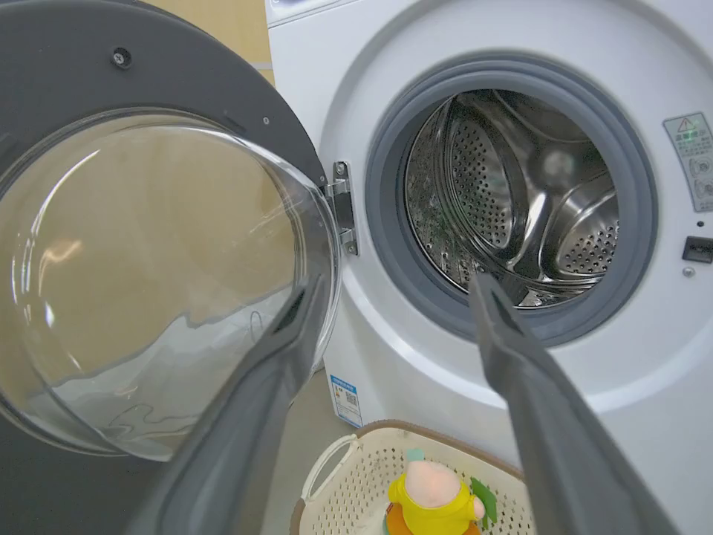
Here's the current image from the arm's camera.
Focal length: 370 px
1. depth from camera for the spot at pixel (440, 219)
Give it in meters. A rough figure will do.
Roughly 0.81 meters
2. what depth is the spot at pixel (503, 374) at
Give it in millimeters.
Roughly 81 millimeters
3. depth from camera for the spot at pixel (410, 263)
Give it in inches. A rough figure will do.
Roughly 21 inches
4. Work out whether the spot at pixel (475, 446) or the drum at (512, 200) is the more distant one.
The drum at (512, 200)
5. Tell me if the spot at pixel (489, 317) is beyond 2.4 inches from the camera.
Yep
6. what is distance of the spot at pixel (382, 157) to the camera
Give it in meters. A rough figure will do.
Roughly 0.47 meters
